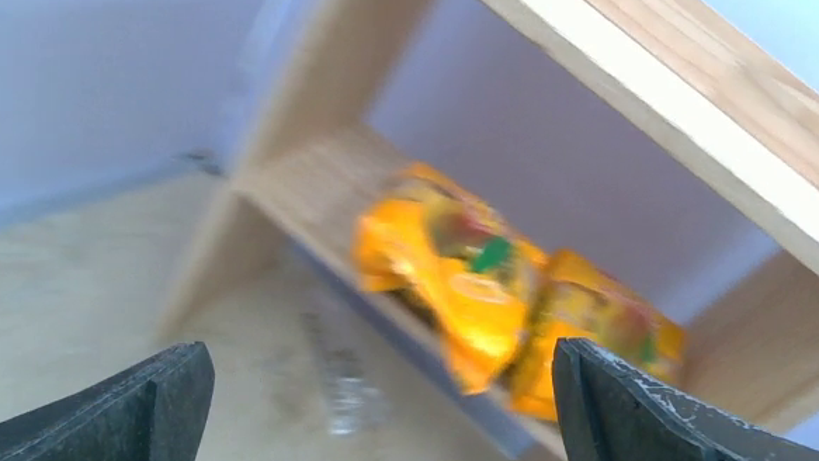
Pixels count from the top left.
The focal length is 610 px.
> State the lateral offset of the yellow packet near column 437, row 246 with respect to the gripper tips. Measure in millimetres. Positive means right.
23
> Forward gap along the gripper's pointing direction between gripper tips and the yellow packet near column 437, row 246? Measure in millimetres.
189
